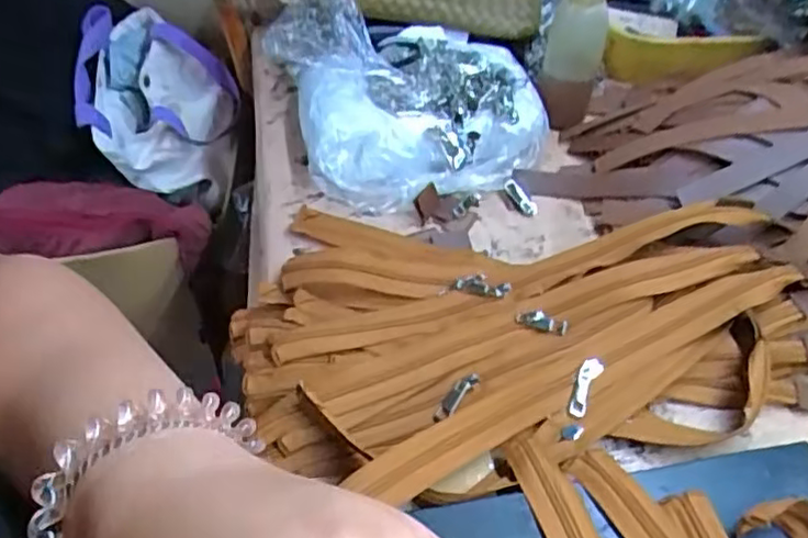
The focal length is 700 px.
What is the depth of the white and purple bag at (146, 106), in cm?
82.1
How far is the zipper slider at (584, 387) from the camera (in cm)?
45.8
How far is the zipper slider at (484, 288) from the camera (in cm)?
52.2
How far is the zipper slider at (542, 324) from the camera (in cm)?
49.0
